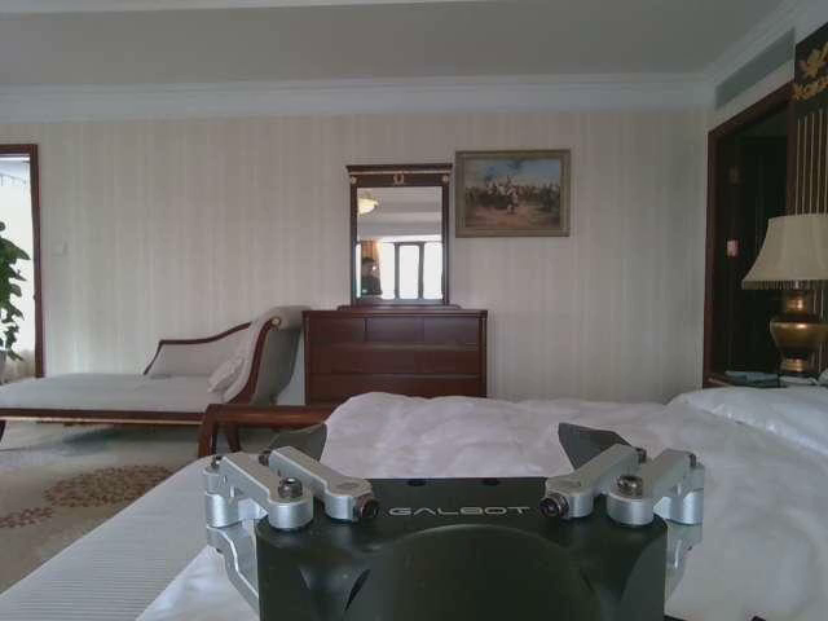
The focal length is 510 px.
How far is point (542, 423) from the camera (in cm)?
133.7
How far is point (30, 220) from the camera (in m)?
3.77
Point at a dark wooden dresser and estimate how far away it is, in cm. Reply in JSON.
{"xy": [395, 352], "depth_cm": 317.8}
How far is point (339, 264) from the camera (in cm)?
364.9
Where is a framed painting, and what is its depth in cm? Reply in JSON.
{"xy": [511, 193], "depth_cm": 356.9}
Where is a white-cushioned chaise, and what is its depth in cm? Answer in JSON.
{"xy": [142, 382], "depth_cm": 336.4}
